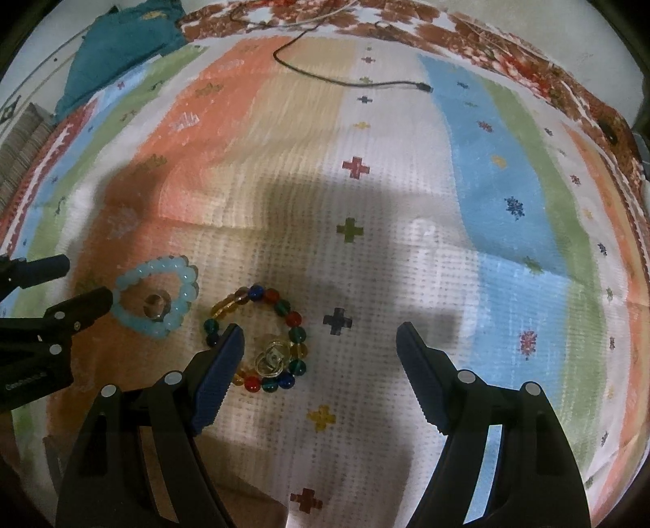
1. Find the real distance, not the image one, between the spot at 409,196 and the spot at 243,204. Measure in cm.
Just about 11.6 cm.
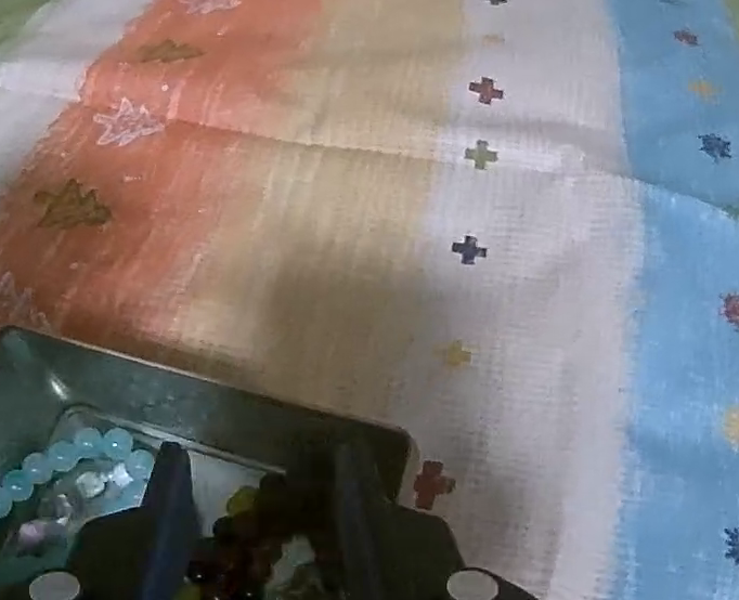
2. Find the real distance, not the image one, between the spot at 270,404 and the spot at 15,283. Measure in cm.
Just about 15.9 cm.
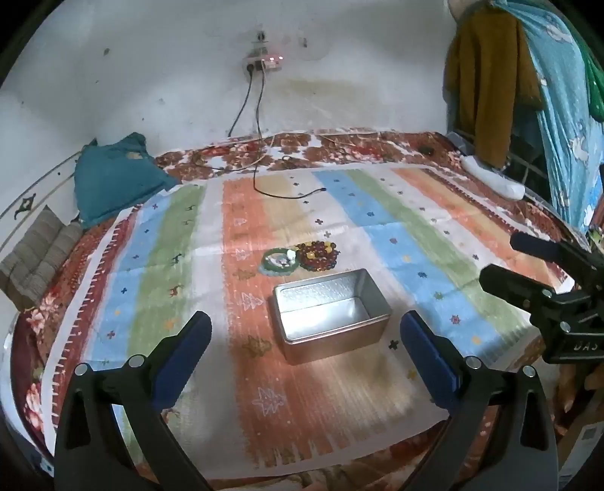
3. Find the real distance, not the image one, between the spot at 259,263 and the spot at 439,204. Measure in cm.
Just about 60.1 cm.
